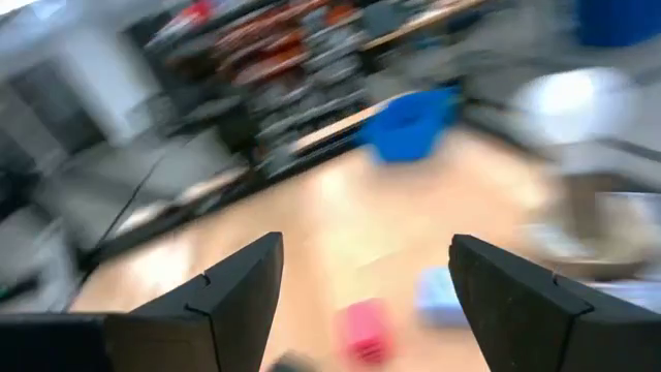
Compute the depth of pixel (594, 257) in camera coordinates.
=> 10.0 inches.
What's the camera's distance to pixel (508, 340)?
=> 2.9 inches.
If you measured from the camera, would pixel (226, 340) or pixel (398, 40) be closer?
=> Pixel (226, 340).
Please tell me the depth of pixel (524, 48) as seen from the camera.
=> 115.4 inches.
